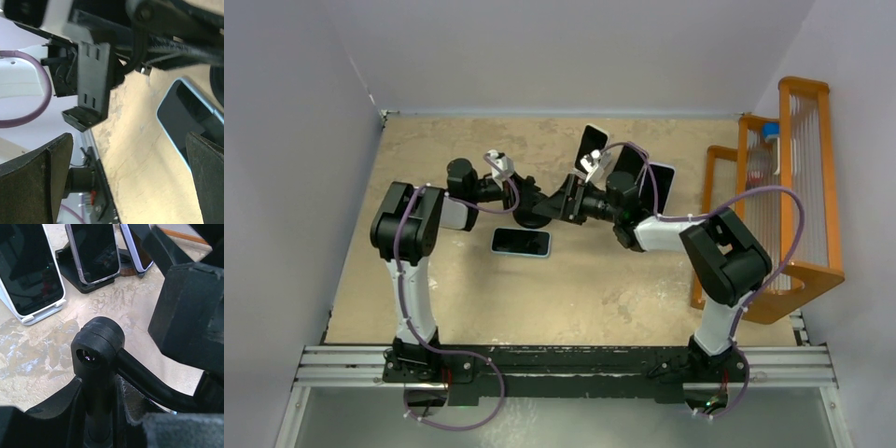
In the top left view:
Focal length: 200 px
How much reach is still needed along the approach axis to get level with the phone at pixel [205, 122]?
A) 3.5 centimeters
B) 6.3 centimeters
B
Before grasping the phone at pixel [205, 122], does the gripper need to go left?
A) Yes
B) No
B
